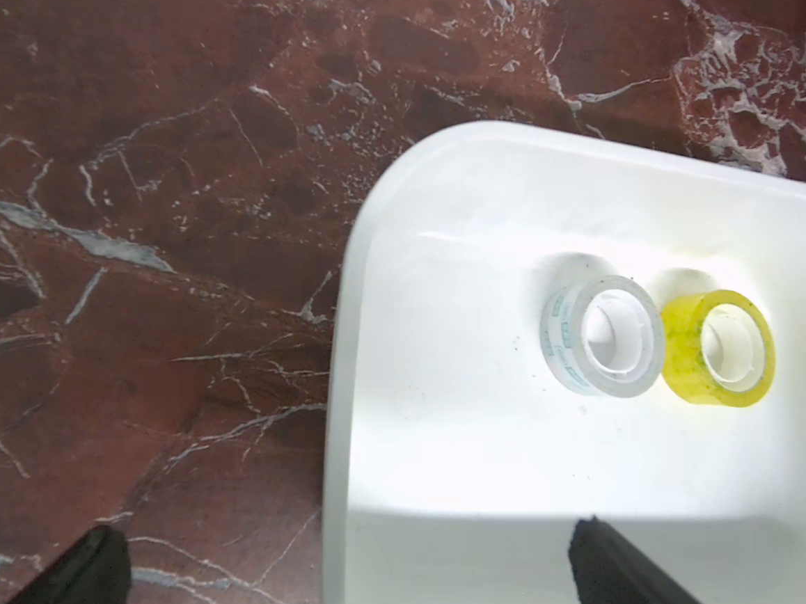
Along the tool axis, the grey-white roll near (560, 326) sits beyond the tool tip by 4.1 inches.
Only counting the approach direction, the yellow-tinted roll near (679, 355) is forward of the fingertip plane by 4.3 inches.
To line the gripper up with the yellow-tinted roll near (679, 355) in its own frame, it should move 5.8 inches right and 1.4 inches down.
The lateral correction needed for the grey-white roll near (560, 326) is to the right.
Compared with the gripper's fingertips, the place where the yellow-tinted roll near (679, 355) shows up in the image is higher.
